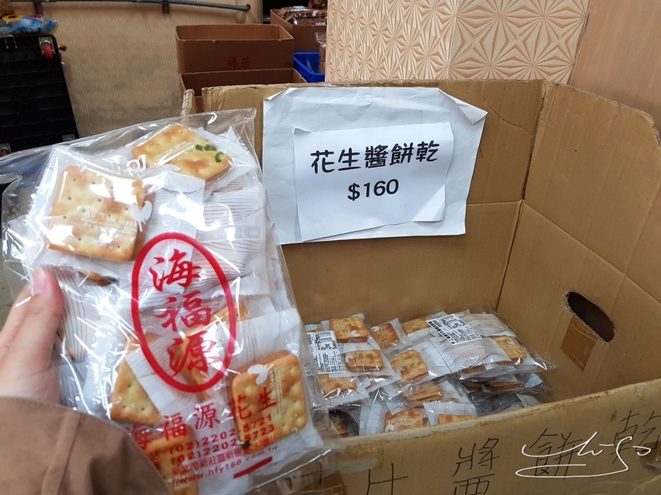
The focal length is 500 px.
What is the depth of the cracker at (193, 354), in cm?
36.5
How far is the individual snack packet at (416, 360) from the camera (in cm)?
71.9
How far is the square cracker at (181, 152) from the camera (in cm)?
37.0
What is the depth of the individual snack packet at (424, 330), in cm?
78.5
